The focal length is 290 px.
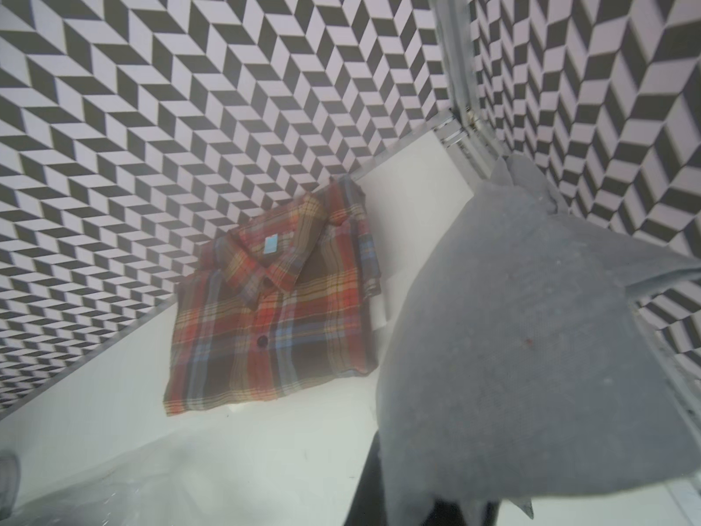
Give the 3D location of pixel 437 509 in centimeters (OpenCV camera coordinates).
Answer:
(1.8, 4.6, 5.8)

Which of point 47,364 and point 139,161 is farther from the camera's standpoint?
point 47,364

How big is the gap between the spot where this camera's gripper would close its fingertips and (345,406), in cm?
27.4

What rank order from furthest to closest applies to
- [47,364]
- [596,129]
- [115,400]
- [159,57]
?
[47,364], [115,400], [159,57], [596,129]

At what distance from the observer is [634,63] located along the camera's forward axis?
177mm

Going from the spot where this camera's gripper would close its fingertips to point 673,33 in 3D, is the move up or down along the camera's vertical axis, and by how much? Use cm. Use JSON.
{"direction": "up", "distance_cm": 16.9}

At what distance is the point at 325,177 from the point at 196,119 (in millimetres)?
190

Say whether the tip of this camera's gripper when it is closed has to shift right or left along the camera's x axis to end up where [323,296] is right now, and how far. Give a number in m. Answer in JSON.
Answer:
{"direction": "left", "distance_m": 0.043}

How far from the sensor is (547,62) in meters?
0.25

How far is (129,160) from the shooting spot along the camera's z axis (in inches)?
15.41

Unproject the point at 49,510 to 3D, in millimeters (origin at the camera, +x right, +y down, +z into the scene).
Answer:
(-489, 376, 510)

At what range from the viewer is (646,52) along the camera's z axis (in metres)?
0.17

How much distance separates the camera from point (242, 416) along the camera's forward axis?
1.320ft

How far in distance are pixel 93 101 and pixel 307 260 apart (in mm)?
272

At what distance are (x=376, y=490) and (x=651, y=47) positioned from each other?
0.844 ft

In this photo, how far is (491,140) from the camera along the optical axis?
40.9 centimetres

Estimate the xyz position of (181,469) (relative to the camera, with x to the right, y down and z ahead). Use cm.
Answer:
(-22.9, 26.2, 41.4)

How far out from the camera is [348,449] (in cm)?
32.6

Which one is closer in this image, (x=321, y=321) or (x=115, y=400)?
(x=321, y=321)

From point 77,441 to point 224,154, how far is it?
54.2 centimetres

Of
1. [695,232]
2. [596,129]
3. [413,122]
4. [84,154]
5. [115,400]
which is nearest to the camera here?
[695,232]

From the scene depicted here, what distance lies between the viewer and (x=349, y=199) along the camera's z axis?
407 mm

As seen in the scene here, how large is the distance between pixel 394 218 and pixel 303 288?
6.14 inches

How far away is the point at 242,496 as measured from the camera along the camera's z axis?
0.36m

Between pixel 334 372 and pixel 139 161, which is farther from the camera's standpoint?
pixel 139 161

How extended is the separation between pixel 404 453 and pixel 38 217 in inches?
21.68

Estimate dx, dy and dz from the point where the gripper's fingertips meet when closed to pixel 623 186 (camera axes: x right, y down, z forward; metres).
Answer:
(0.216, -0.112, 0.137)
